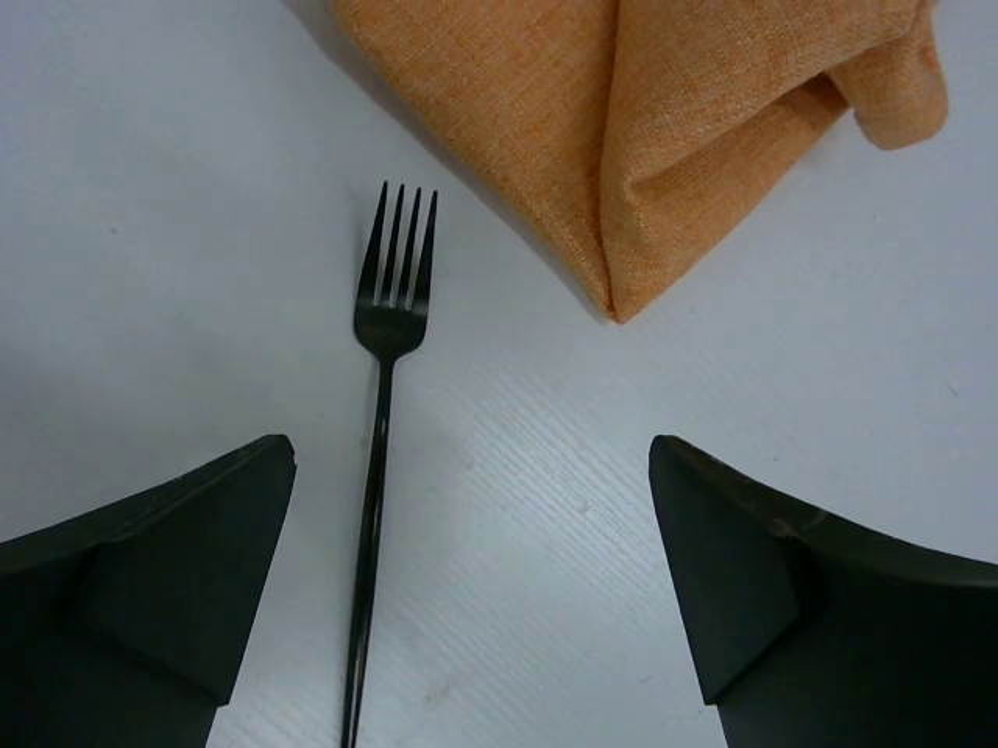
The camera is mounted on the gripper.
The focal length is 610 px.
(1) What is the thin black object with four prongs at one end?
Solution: It is a fork.
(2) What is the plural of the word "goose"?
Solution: Geese
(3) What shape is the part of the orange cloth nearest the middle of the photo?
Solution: It comes to a point, like the corner of a triangle.
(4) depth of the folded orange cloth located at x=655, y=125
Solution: Around 0.206 m.
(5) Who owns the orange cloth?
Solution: I can't tell from the photo who owns the cloth.
